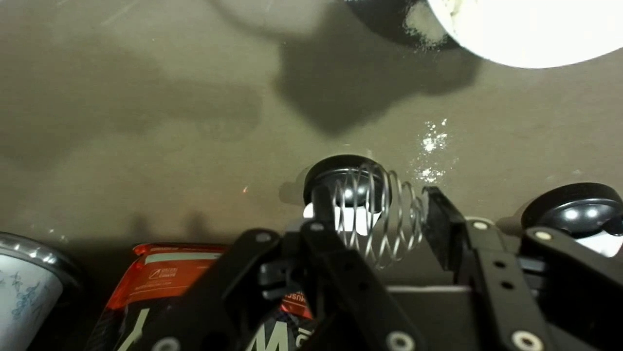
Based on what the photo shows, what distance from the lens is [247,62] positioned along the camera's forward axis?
0.301m

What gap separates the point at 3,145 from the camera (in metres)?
0.384

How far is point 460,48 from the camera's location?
0.929 ft

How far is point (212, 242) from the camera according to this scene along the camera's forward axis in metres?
0.476

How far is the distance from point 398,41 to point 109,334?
428 millimetres

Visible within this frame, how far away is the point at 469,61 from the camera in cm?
29.0

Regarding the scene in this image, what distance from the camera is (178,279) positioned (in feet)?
1.393

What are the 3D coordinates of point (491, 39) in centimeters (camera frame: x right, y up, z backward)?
(10.8, 8.3, -21.6)

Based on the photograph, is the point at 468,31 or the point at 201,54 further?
the point at 201,54

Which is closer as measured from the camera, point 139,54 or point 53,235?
point 139,54

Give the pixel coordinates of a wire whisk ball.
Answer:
(389, 210)

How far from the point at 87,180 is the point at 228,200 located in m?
0.163

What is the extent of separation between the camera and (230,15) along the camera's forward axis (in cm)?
27.7

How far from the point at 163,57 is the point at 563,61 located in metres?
0.294

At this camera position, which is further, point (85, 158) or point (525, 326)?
point (85, 158)

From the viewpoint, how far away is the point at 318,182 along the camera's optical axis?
0.373 meters

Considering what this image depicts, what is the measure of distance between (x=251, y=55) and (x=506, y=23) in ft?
0.615

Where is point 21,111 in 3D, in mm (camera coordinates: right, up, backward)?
(-288, 63, -352)
